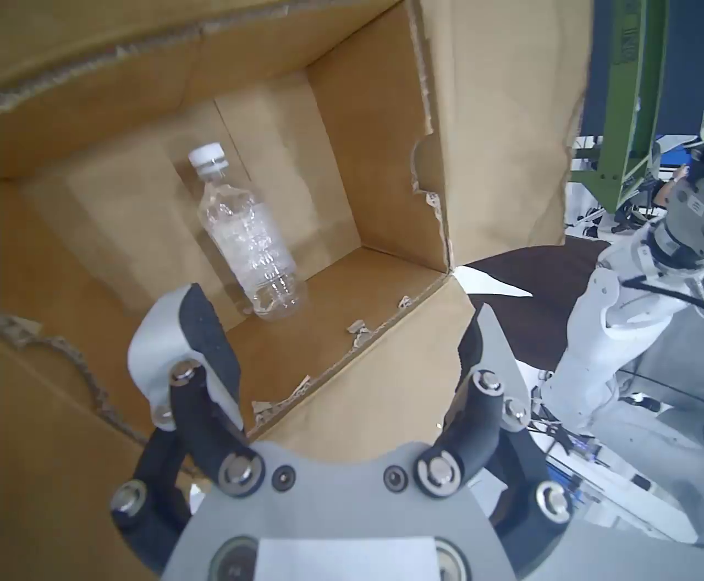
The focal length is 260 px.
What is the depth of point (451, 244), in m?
0.271
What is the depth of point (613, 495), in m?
3.105
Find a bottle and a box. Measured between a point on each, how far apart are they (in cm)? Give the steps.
Bottle: at (238, 220), depth ≈ 25.4 cm
Box: at (404, 140), depth ≈ 23.8 cm
Difference across the image ≈ 17.3 cm
Depth difference = 25.4 − 23.8 = 1.6 cm
Straight-line distance = √(difference across the image² + depth difference²) = √(17.3² + 1.6²) = 17.4 cm
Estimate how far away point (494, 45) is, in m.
0.181
